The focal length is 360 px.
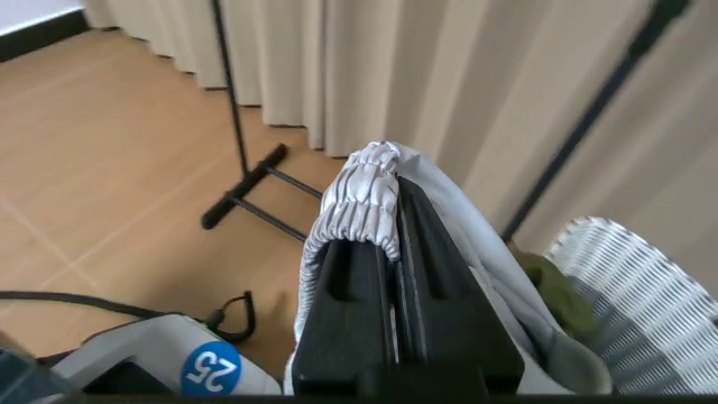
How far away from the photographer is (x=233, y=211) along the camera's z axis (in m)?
1.067

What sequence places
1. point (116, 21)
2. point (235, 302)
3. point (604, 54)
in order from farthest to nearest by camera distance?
1. point (116, 21)
2. point (235, 302)
3. point (604, 54)

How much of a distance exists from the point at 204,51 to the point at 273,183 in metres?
0.475

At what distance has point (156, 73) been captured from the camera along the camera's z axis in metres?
1.392

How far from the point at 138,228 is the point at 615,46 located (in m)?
1.191

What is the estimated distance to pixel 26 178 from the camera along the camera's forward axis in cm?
110.0

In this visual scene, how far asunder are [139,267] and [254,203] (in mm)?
340

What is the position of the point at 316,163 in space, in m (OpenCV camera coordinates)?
(-0.119, -0.123, 1.180)

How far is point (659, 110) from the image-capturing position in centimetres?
70.6

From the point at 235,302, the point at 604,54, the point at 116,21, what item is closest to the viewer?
the point at 604,54

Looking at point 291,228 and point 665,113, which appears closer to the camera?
point 665,113

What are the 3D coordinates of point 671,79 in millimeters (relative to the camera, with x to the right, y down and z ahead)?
(582, -225, 662)

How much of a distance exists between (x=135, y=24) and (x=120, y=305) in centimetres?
101.1

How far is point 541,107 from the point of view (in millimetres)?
800

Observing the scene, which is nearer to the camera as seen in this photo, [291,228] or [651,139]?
[651,139]

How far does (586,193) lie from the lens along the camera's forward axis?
0.898m

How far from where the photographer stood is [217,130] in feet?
4.068

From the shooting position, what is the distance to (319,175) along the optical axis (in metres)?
1.155

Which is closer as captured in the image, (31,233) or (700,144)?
(700,144)

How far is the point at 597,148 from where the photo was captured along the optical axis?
81.8cm

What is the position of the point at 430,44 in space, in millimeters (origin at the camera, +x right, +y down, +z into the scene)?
(173, -357, 829)

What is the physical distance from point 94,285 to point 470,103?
1038 millimetres

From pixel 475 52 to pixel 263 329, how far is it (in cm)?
80.1
